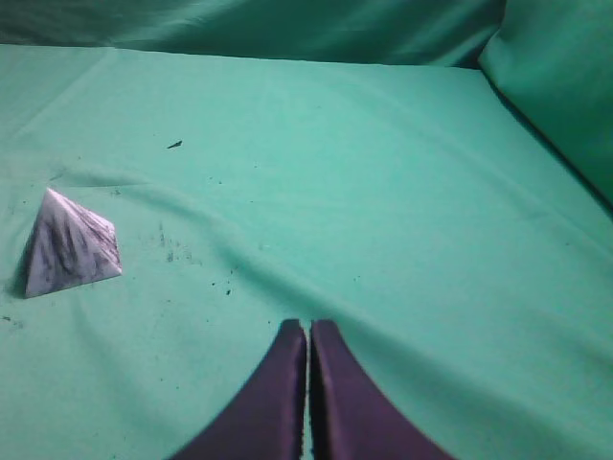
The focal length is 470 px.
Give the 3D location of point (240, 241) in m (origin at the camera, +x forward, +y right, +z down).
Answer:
(0.350, -0.051, 0.021)

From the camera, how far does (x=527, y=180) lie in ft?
1.404

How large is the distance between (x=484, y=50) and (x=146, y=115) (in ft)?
1.522

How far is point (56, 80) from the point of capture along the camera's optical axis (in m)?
0.581

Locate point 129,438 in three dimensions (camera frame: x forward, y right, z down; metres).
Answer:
(0.227, -0.086, 0.108)

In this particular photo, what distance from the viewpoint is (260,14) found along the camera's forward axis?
2.154 ft

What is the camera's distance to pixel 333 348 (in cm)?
9.5

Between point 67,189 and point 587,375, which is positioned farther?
point 67,189

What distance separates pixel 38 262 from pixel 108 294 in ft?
0.156

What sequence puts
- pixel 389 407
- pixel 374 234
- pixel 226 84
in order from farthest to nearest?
pixel 226 84, pixel 374 234, pixel 389 407

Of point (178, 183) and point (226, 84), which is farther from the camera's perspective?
point (226, 84)

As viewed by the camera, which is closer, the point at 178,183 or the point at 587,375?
the point at 587,375

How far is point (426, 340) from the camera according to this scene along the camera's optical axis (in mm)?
281

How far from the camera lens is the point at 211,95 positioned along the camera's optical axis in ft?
1.868

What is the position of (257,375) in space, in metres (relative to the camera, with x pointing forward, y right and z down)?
(0.087, -0.010, 0.030)

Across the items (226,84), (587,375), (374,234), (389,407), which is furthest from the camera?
(226,84)

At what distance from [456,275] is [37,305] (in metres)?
0.272

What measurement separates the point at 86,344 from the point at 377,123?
14.25 inches

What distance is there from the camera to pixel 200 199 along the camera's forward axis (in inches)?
15.46

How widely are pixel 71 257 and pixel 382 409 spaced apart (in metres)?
0.283

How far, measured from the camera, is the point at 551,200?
0.401 metres

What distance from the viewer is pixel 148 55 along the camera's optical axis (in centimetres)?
66.9

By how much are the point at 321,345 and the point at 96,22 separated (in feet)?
2.359
